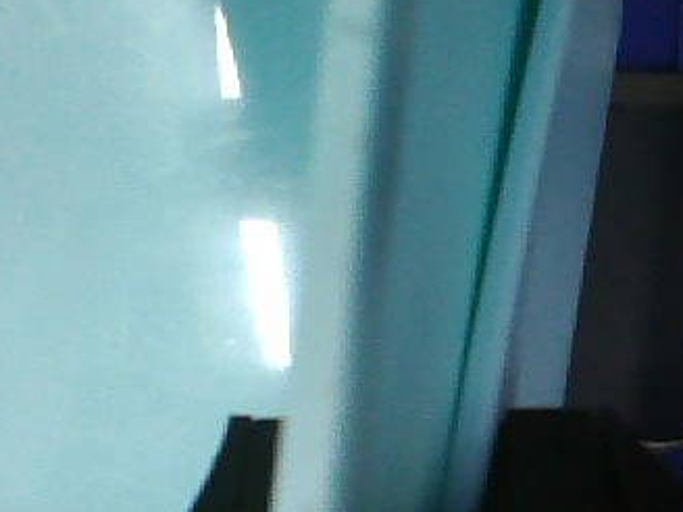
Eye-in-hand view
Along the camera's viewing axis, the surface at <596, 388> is 45.5 centimetres out.
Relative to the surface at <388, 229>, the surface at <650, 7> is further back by 47.2 centimetres.
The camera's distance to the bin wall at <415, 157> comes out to 8.1 centimetres.
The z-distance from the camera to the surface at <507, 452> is 10.0 centimetres.
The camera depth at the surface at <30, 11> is 19.1 centimetres.
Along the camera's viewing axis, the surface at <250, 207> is 18.9 centimetres out.
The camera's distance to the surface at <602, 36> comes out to 18.1 centimetres.
